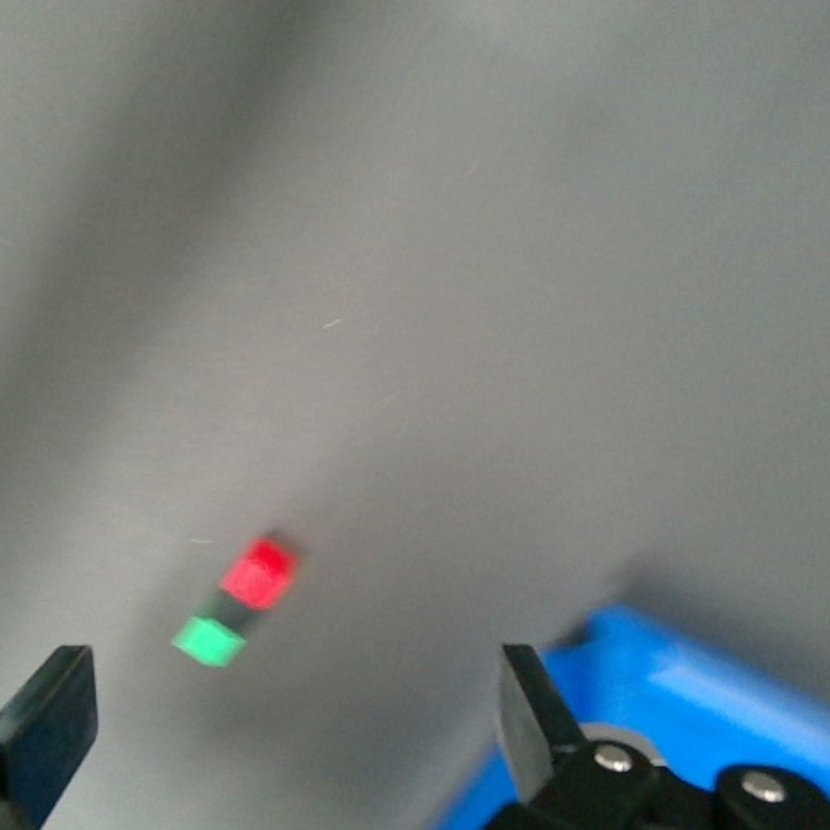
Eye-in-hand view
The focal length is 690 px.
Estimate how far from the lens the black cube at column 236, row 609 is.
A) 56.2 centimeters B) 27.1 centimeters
A

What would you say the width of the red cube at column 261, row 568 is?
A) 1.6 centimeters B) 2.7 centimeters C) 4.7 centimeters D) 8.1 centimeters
C

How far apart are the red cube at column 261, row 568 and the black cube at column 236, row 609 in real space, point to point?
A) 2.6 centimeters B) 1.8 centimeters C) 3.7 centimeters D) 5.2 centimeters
D

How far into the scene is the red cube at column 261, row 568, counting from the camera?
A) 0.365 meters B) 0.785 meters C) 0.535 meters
C

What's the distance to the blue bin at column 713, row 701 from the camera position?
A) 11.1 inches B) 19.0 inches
B

